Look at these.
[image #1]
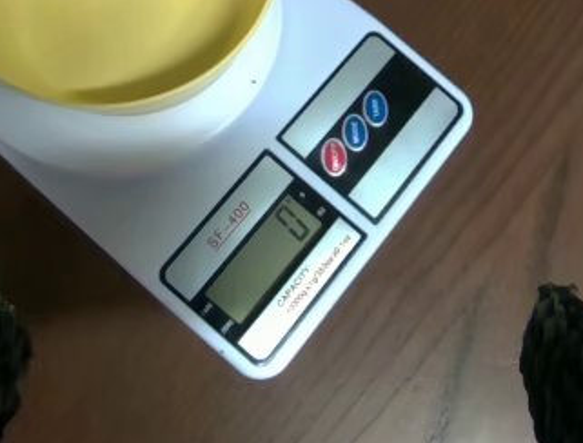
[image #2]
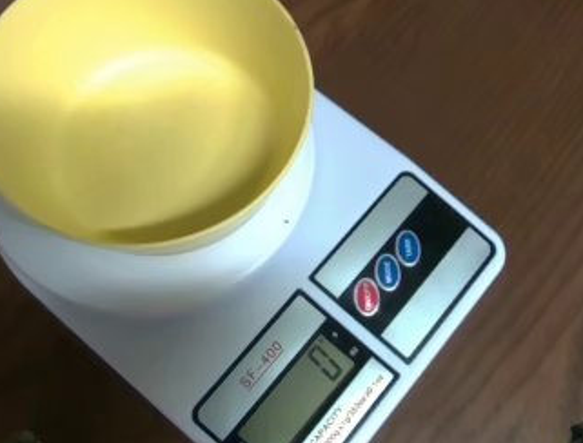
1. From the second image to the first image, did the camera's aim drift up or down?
down
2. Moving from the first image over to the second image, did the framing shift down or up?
up
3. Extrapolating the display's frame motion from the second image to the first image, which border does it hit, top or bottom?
top
